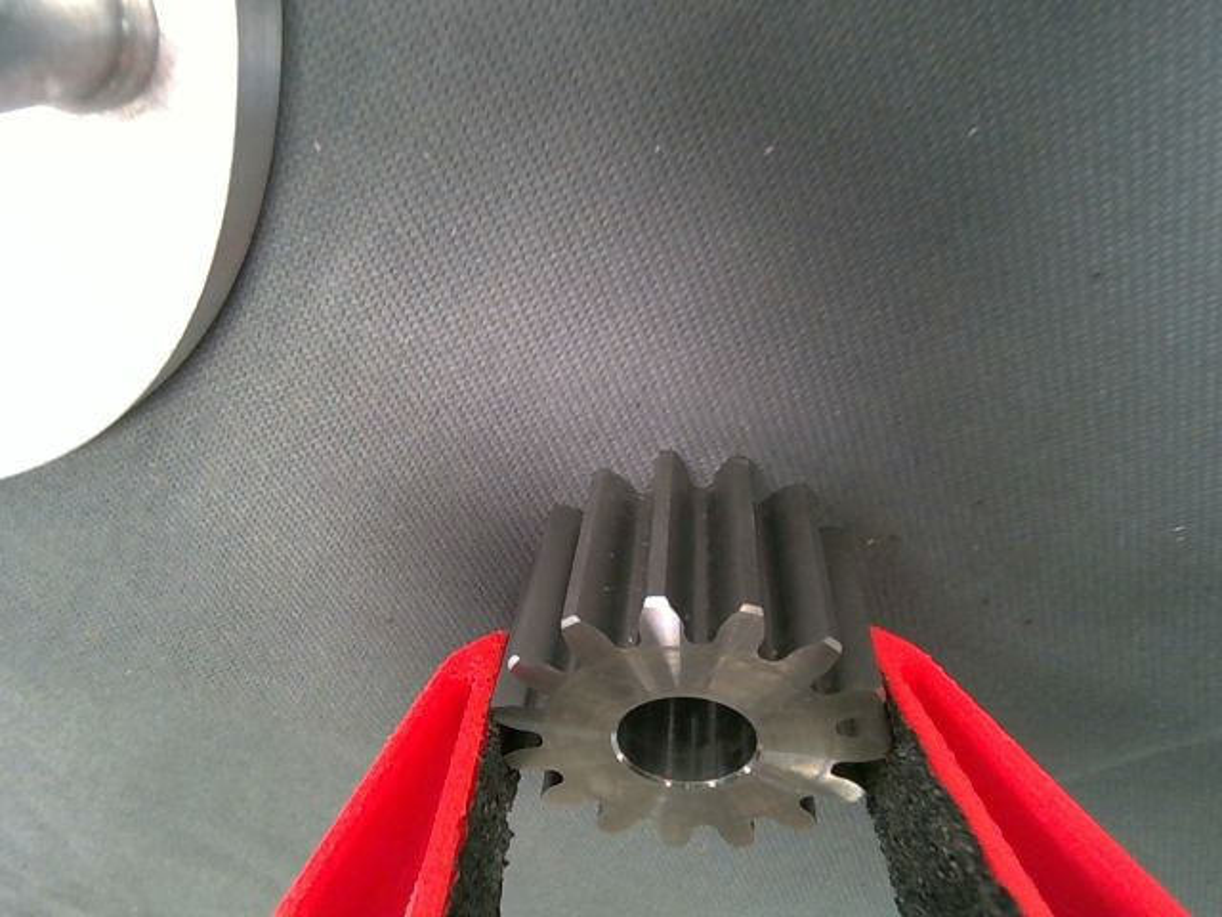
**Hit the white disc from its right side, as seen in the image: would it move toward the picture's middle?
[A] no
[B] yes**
[A] no

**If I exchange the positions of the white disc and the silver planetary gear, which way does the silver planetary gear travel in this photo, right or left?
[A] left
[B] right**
[A] left

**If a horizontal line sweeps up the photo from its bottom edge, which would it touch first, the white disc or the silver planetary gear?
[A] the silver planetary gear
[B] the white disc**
[A] the silver planetary gear

